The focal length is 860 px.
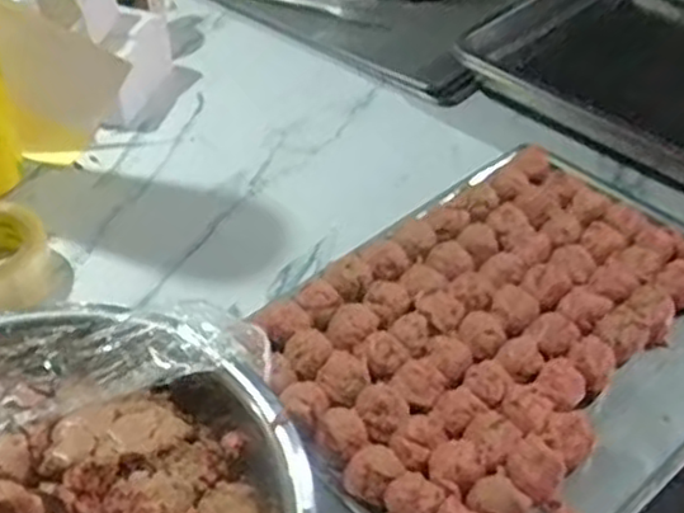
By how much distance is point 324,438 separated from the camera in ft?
2.155

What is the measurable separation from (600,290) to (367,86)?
389 millimetres

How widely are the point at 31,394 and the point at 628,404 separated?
0.463 metres

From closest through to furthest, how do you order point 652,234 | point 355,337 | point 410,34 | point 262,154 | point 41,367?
point 41,367
point 355,337
point 652,234
point 262,154
point 410,34

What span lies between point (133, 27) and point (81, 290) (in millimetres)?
349

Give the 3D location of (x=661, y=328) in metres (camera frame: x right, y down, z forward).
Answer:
(0.268, 0.061, 0.762)

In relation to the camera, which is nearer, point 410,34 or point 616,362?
point 616,362

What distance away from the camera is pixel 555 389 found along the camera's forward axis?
26.99 inches

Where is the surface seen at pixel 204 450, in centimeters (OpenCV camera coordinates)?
(-9.4, 13.3, 58.0)

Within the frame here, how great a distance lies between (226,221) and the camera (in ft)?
2.810

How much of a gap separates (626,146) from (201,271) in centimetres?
46.2

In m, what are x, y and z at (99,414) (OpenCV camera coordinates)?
(-0.162, 0.106, 0.559)

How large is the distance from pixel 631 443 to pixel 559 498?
84 mm

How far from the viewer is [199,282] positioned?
31.48 inches

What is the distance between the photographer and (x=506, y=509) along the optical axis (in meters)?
0.614

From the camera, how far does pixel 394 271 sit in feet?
2.573

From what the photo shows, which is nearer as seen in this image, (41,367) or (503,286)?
(41,367)

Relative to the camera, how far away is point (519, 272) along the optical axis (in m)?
0.786

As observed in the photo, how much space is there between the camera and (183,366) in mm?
596

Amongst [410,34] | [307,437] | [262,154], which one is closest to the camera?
[307,437]

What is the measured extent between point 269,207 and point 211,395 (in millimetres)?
301

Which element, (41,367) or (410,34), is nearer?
(41,367)

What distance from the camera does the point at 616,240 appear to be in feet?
2.693
